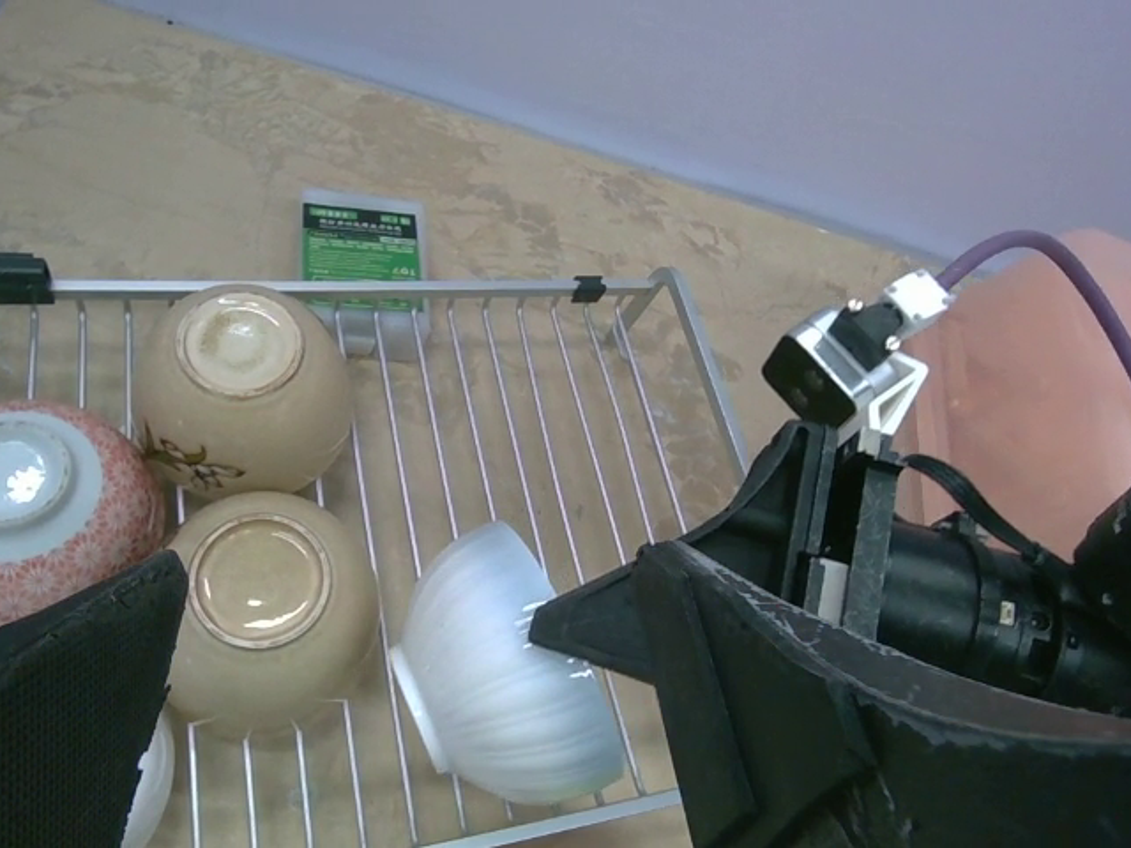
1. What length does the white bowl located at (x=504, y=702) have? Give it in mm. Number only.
98
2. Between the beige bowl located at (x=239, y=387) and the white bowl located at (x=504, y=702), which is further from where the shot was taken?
beige bowl
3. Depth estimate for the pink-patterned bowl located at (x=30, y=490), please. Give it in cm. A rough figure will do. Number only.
31
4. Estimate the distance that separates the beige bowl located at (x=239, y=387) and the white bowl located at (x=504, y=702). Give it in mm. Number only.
183
